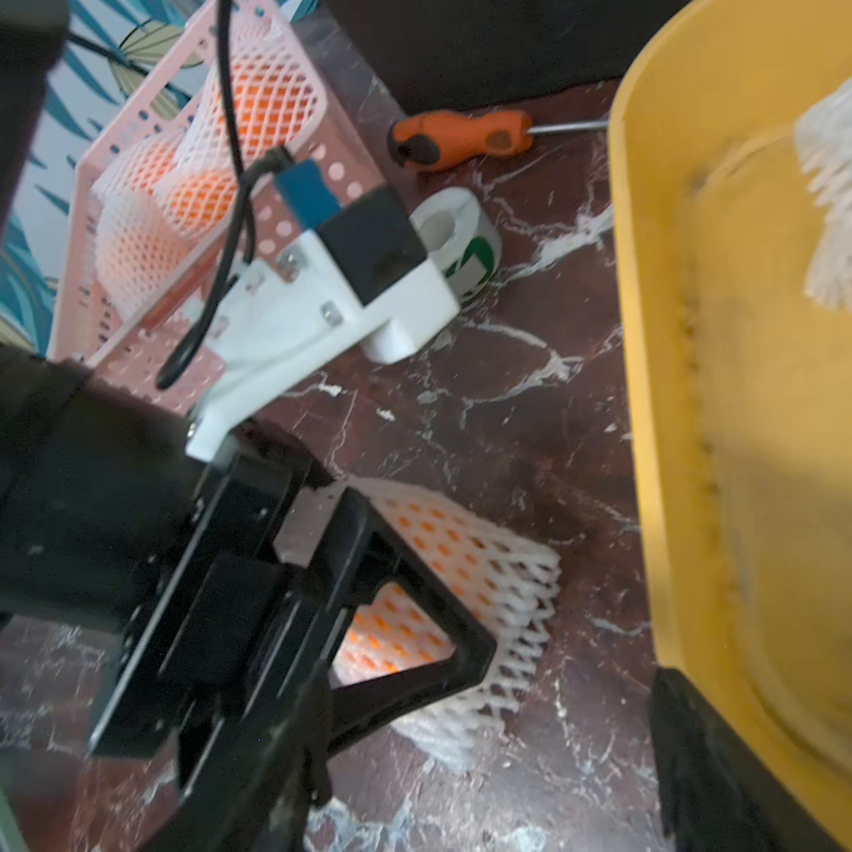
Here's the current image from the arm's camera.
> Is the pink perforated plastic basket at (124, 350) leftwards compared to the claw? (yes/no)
yes
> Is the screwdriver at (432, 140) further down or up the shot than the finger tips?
up
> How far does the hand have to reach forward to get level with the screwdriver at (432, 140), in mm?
272 millimeters
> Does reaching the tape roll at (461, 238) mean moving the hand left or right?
left
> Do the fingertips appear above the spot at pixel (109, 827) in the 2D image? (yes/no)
yes
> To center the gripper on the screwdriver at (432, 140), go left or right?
left
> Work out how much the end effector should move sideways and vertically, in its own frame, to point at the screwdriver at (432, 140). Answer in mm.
35 millimeters to the left; 100 millimeters up
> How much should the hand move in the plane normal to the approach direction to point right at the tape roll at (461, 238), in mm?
14 millimeters to the left; 56 millimeters up
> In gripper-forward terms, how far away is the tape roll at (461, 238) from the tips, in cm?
19.8 centimeters
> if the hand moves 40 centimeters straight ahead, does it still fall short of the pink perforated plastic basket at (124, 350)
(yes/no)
no
